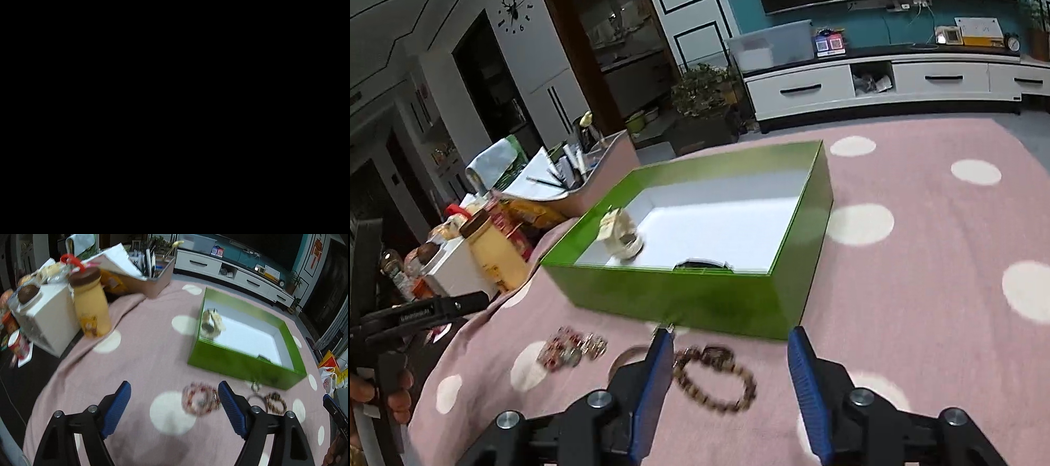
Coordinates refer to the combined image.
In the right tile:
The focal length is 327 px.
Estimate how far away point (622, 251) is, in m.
0.378
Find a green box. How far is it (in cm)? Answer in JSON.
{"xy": [684, 291], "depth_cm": 23.6}
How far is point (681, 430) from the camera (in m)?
0.204
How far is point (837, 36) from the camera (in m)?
1.451
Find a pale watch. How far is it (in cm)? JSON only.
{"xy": [621, 236], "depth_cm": 39.1}
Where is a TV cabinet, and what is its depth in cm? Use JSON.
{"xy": [896, 85], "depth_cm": 143.9}
